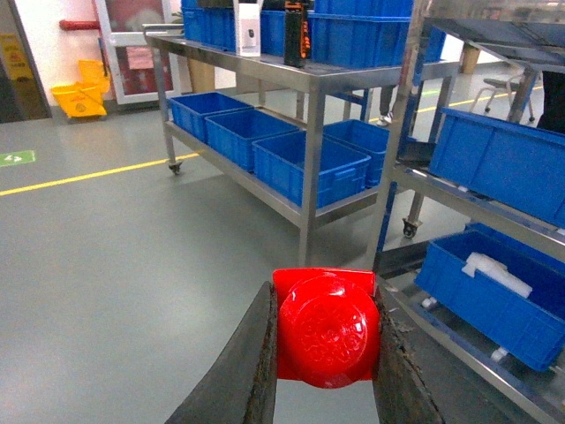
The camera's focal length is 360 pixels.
closer to camera (the red block near [326, 329] vs the steel shelf near [424, 185]) = The red block.
the steel shelf near [424, 185] distance from the red block near [326, 329] = 960 mm.
the red block near [326, 329] grip opening = 24 mm.
